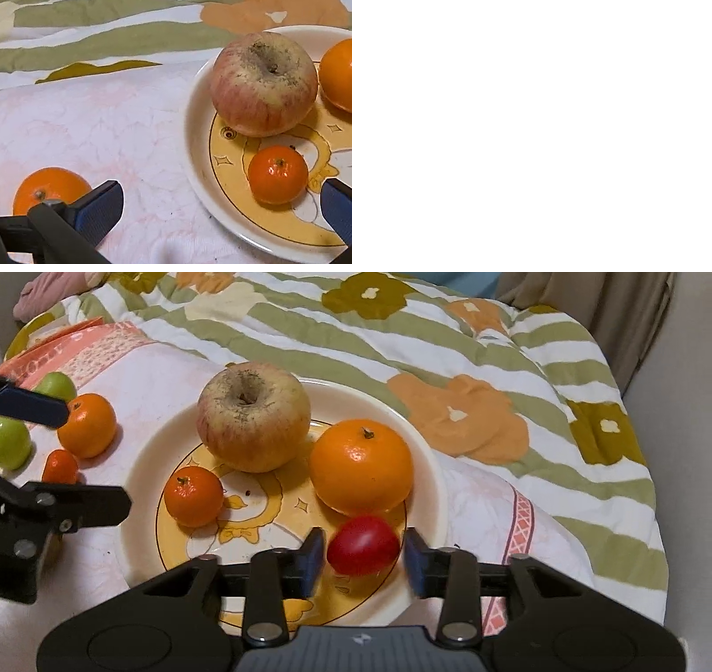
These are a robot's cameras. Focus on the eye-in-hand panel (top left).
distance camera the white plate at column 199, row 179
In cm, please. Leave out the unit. 20.7
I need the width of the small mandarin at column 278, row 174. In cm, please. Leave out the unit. 3.7
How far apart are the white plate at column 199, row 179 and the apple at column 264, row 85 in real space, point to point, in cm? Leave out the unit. 6.8
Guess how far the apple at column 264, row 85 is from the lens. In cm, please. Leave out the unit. 21.0
